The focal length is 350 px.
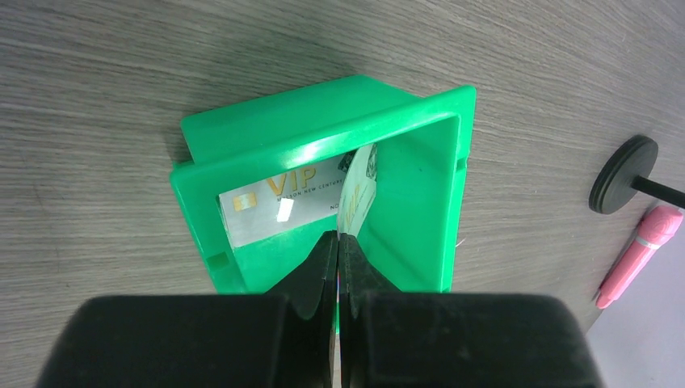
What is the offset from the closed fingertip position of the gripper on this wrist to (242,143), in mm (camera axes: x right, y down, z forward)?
(-33, -37, -22)

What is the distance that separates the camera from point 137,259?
18.8 centimetres

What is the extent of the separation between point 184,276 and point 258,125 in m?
0.117

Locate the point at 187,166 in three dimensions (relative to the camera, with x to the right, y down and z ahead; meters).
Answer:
(-0.045, -0.008, 0.102)

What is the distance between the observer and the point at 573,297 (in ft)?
2.067

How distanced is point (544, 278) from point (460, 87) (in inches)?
18.80

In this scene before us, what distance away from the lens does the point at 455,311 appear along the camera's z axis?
0.109 ft

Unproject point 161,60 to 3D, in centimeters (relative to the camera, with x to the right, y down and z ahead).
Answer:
(-7.9, -5.9, 15.0)

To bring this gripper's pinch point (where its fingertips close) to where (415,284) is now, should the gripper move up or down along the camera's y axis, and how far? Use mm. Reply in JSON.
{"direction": "down", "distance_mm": 40}

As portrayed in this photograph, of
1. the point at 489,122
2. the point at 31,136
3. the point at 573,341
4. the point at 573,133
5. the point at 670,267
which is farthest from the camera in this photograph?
the point at 670,267

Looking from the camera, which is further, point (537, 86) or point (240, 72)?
point (537, 86)

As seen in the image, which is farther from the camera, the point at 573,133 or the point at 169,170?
the point at 573,133

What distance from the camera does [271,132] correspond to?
0.440 feet

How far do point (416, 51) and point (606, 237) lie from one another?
0.544m

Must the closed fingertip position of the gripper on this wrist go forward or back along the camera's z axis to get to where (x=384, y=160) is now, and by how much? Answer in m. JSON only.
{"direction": "forward", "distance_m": 0.055}

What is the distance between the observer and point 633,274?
0.636m

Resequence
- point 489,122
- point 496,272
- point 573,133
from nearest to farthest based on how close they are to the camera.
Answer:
point 489,122 < point 573,133 < point 496,272

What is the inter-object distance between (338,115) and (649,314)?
0.964 metres

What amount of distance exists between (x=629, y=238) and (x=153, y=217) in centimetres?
77.2

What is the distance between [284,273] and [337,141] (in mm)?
140

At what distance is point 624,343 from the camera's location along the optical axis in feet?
2.623

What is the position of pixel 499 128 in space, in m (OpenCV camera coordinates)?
(0.130, -0.056, 0.288)

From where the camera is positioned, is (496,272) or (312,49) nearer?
(312,49)

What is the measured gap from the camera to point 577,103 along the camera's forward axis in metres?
0.329

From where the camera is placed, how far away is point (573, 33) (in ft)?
0.910

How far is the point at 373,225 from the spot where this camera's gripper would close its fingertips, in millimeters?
105

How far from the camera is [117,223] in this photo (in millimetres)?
174
